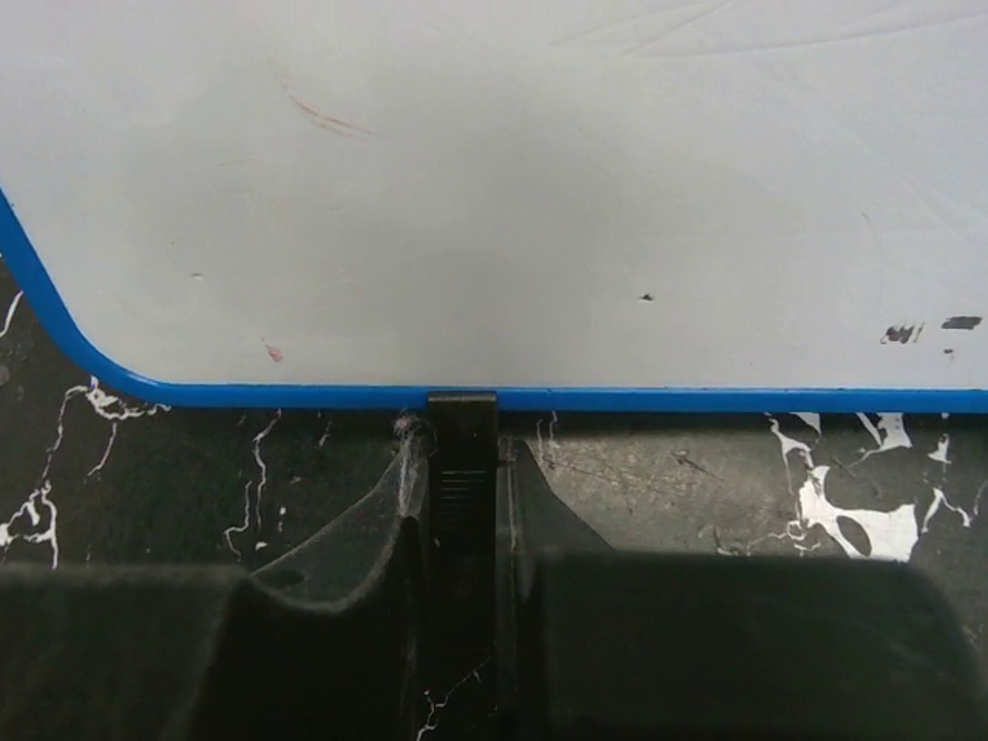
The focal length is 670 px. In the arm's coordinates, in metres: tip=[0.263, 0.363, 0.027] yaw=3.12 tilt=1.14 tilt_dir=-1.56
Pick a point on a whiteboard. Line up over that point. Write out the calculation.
Whiteboard: at (554, 196)
Spot straight below the gripper: (469, 456)
Gap right in the image ≈ 0.019 m
Gap up in the image ≈ 0.031 m
Image right, in the arm's axes = (cos(yaw), sin(yaw)) = (cos(3.12), sin(3.12)) = (-1.000, 0.022)
Image up, in the arm's axes = (-sin(yaw), cos(yaw)) = (-0.022, -1.000)
Move = gap right * image right + gap up * image up = 0.019 * (-1.000, 0.022) + 0.031 * (-0.022, -1.000) = (-0.020, -0.031) m
Goal = tip + move = (0.263, 0.363) + (-0.020, -0.031) = (0.243, 0.332) m
Length of the move = sqrt((-0.020)^2 + (-0.031)^2) = 0.037 m
Lined up already (within 0.02 m)? 0.037 >= 0.02, so no
